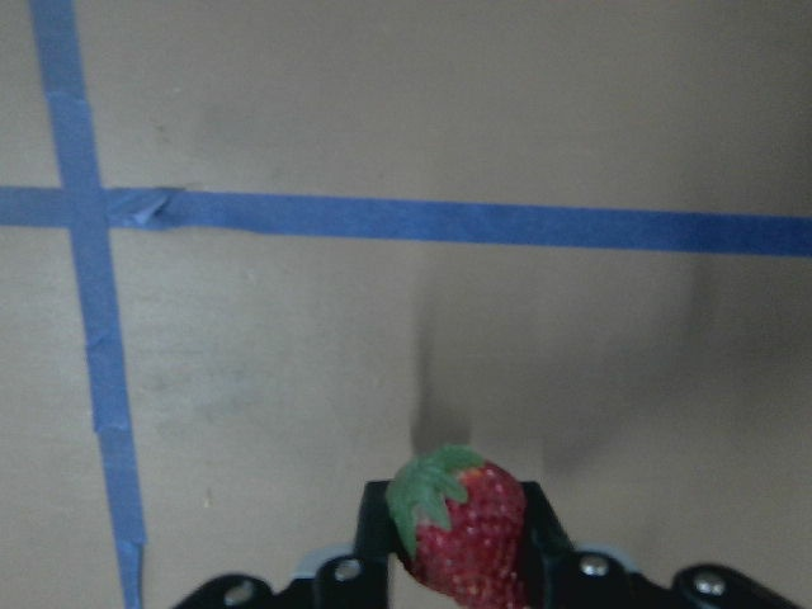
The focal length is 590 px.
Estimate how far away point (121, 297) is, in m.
0.15
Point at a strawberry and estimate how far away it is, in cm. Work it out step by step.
Pixel: (454, 504)
Endpoints: (396, 528), (523, 526)
Apparent size = √((523 − 396)² + (528 − 526)²) = 127 px
Actual size ≈ 2.8 cm
Distance from the camera = focal length × actual size ÷ apparent size = 590 × 2.8 ÷ 127 = 13.0 cm
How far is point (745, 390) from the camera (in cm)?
16.0
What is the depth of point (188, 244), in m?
0.15
